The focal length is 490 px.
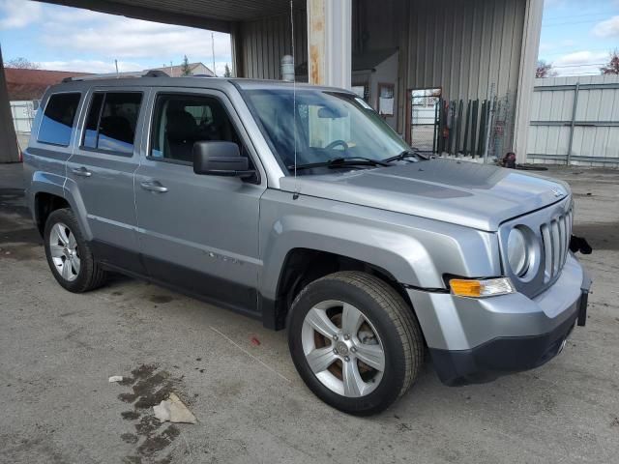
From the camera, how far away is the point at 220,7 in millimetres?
17500

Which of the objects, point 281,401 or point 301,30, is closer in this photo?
point 281,401

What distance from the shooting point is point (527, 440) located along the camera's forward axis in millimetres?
2670

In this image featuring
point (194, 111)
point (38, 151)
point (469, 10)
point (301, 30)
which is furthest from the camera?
point (301, 30)

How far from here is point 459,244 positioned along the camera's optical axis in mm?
2338

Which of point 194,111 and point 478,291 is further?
point 194,111

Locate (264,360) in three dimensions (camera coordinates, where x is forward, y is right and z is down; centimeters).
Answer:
(354, -32, 92)

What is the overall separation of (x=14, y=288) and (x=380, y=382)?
4.13m

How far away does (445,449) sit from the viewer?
8.57ft

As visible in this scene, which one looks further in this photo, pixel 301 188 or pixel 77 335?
pixel 77 335

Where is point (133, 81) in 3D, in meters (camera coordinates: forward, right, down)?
(3.96, -1.41, -1.20)

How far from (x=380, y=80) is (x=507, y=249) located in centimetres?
1445

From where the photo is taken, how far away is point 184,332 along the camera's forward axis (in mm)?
3984

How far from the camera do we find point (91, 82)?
4.39 meters

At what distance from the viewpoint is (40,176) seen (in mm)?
4758

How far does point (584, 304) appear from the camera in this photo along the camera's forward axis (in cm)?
290

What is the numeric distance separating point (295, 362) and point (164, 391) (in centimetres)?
86

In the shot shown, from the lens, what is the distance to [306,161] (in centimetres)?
317

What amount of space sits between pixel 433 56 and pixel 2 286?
14.5 m

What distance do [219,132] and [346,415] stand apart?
2011mm

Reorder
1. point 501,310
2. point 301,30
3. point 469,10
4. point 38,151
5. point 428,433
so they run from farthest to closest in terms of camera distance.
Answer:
point 301,30 → point 469,10 → point 38,151 → point 428,433 → point 501,310

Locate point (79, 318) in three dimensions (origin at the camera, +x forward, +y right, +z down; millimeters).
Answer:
(4262, -1981, 747)

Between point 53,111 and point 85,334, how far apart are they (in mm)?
2241
